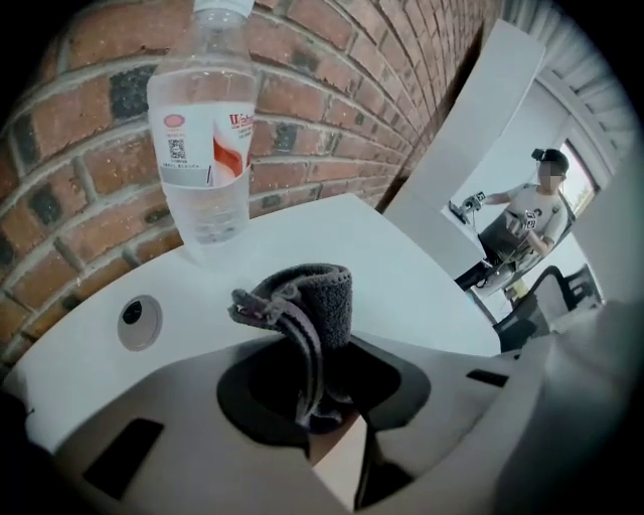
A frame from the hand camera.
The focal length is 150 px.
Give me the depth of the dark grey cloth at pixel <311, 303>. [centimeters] about 8.0 centimeters
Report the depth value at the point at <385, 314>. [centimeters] about 19.4 centimeters
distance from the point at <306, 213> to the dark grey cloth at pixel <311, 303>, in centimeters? about 22.1 centimeters
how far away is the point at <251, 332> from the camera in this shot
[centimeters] about 13.2 centimeters
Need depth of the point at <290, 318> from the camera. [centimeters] about 7.7 centimeters
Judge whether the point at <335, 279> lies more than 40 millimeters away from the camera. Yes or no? yes
